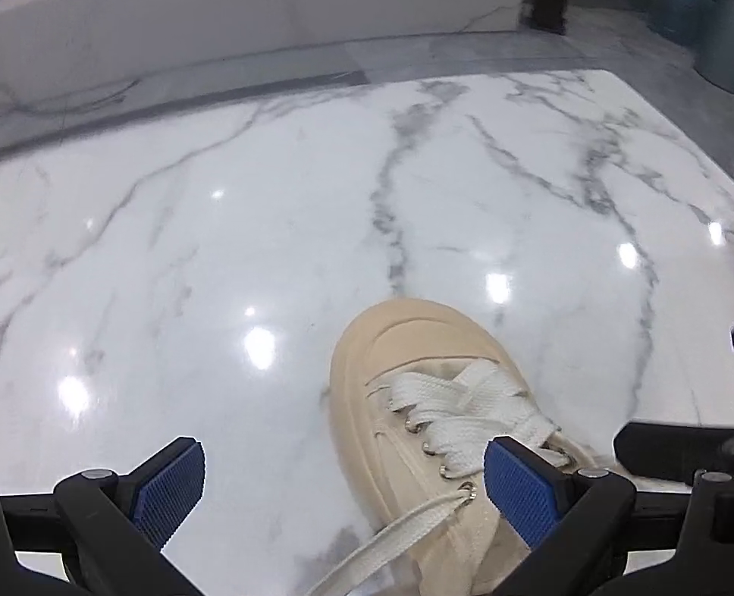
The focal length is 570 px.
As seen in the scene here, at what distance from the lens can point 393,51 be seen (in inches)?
60.83

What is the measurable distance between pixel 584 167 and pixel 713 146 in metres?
1.196

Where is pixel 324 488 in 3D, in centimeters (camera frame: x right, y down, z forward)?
(-2.3, 10.4, 29.5)

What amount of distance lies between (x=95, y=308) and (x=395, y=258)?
0.717ft

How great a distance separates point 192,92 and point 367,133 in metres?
1.023

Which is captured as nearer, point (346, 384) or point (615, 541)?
point (615, 541)

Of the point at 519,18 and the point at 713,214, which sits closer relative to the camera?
the point at 713,214

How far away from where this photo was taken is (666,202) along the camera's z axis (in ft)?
1.584

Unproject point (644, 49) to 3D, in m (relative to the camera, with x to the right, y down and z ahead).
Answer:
(1.031, -0.919, 1.767)

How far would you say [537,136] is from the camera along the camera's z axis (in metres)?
0.534

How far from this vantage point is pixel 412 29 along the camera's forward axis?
1605 mm

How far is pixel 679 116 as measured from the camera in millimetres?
1444

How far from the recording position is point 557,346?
0.366 metres

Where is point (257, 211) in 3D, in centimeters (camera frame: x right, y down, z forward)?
(-8.6, -6.8, 43.8)

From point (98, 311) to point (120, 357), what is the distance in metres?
0.047

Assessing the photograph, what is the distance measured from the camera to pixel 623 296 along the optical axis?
0.400 m

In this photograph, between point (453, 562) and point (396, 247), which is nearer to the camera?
point (453, 562)

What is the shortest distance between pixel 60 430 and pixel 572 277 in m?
0.371

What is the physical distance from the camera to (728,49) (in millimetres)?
1539

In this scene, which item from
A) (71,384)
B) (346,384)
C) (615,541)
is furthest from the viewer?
(71,384)

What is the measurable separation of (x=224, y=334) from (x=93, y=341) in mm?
92

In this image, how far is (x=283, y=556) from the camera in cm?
26.8

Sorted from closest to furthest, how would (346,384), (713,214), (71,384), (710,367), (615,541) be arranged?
(615,541)
(346,384)
(71,384)
(710,367)
(713,214)
